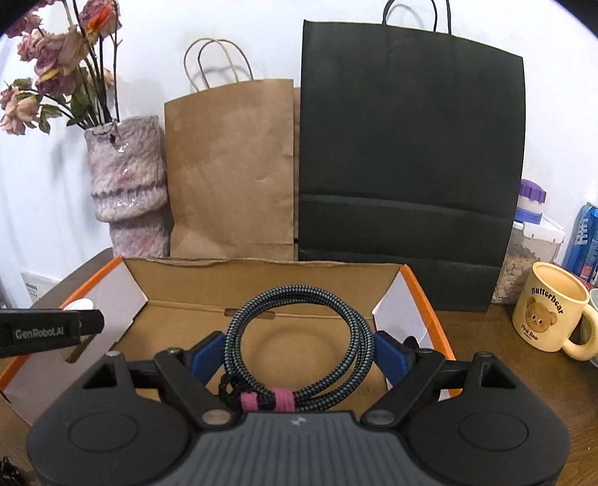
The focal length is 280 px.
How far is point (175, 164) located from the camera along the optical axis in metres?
0.363

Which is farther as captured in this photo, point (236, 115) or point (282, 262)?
point (236, 115)

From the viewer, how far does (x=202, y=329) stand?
286 millimetres

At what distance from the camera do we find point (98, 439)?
0.038m

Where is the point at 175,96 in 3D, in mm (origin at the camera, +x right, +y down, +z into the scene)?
(-203, -282, 354)

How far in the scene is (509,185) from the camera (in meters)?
0.231

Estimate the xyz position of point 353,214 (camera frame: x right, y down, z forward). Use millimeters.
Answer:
(57, -59, 289)

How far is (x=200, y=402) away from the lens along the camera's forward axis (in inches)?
2.40

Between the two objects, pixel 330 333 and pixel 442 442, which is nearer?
pixel 442 442

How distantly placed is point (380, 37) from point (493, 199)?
0.211 meters

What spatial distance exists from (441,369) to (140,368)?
101 millimetres

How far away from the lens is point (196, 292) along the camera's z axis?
0.307 m

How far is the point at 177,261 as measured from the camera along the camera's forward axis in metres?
0.289

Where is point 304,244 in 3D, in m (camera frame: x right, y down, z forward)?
(0.005, -0.029, 0.314)

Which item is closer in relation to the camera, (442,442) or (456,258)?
(442,442)

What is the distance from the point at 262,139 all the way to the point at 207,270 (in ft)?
0.567

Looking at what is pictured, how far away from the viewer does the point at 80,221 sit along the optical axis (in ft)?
1.689

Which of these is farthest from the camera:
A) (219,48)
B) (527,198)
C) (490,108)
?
(219,48)

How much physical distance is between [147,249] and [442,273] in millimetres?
420

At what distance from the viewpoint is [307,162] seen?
0.273 meters

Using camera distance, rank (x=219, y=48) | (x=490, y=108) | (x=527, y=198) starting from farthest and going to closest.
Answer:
(x=219, y=48) > (x=527, y=198) > (x=490, y=108)

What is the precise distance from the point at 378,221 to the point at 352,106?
0.410ft

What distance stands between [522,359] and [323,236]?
27.6cm
